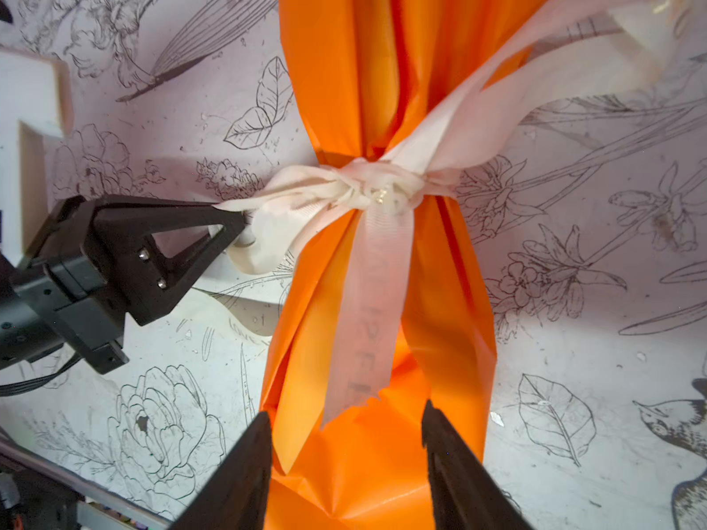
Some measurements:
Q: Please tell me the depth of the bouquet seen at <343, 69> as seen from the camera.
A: The distance from the camera to the bouquet seen at <343, 69> is 116 millimeters.
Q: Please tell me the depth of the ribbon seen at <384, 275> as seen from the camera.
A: The distance from the camera to the ribbon seen at <384, 275> is 117 millimeters.
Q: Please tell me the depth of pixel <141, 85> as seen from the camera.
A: The distance from the camera to pixel <141, 85> is 236 millimeters.
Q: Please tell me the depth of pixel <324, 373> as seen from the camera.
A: The distance from the camera to pixel <324, 373> is 135 millimeters.
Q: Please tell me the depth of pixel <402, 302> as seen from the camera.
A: The distance from the camera to pixel <402, 302> is 118 millimeters.
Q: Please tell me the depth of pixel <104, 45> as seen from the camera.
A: The distance from the camera to pixel <104, 45> is 245 millimeters.
